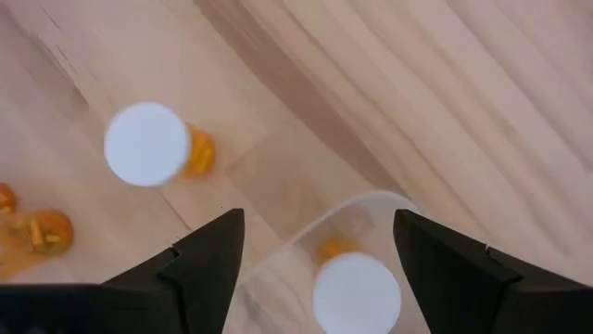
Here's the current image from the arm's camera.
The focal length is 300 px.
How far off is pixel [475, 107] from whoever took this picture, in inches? 8.7 in.
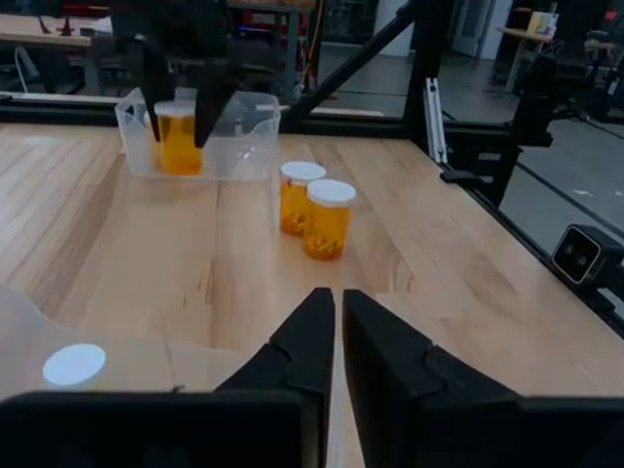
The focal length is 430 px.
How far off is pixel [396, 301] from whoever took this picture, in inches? 14.9 in.
